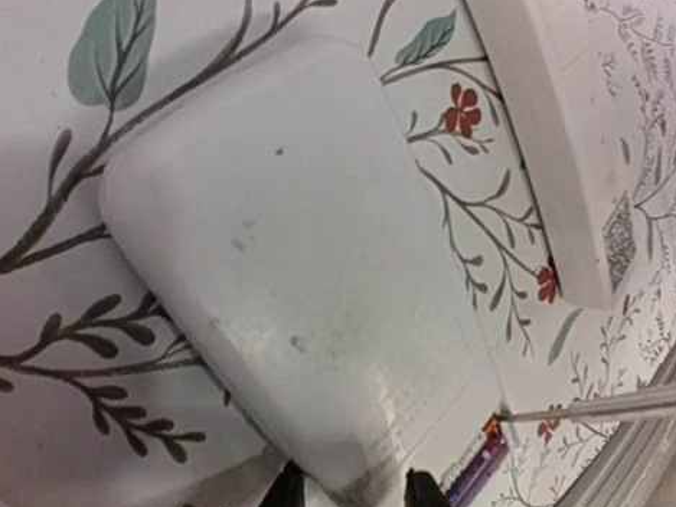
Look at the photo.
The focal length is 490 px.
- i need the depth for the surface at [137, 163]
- approx. 6.2 centimetres
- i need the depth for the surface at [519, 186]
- approx. 14.4 centimetres
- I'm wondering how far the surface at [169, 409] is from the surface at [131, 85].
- approx. 5.9 centimetres
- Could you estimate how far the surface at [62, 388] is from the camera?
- approx. 7.4 centimetres
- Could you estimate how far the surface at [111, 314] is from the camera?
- approx. 7.9 centimetres
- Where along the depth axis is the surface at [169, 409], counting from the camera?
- approx. 8.7 centimetres
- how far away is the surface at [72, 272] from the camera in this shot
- approx. 7.4 centimetres
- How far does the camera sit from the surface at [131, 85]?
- approx. 7.6 centimetres
